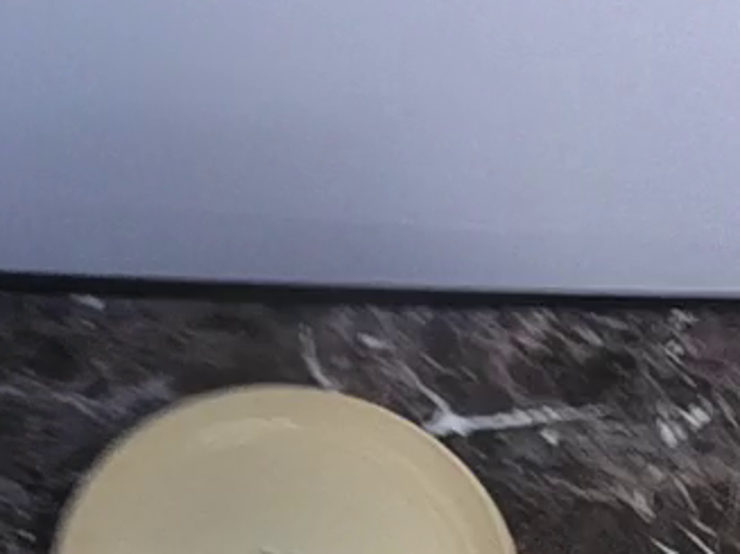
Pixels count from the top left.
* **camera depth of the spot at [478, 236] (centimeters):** 48
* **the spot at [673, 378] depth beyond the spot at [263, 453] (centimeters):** 10
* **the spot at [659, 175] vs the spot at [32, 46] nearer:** spot at [32, 46]
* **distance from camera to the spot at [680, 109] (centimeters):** 44
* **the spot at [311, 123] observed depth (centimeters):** 41
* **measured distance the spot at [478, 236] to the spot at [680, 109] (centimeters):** 15
